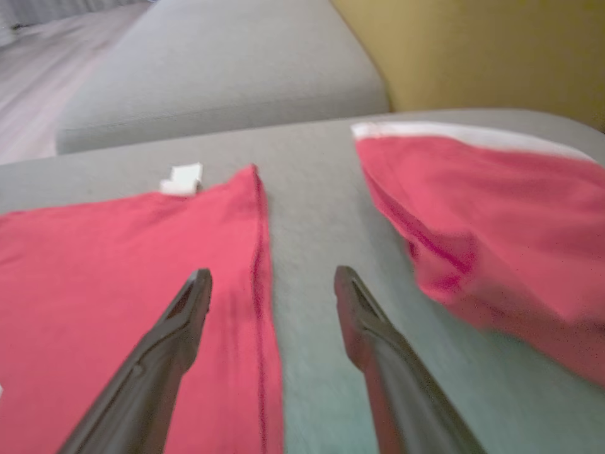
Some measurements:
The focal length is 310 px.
- From where the camera is, is the small white tag located at (182, 178) the more distant one compared to the surface at (333, 377)? Answer in JSON.
- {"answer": true}
- How much extra distance from the camera does the yellow backrest located at (494, 45) have compared with the surface at (227, 407)? Answer in cm. Answer in JSON.
- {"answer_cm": 26}
- Give the depth of the garment located at (85, 252) relative to the camera. Answer in cm. Answer in JSON.
- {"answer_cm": 20}
- Roughly how far is the yellow backrest located at (494, 45) from the surface at (428, 33) in the actual scene? Answer in cm. Answer in JSON.
- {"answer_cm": 8}
- The surface at (502, 147) or the surface at (208, 26): which one is nearer the camera? Answer in JSON.
- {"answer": "surface at (502, 147)"}
- What's the as-the-crow-flies distance from the garment located at (85, 252) to the small white tag located at (182, 178)? Answer in cm. Answer in JSON.
- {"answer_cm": 10}
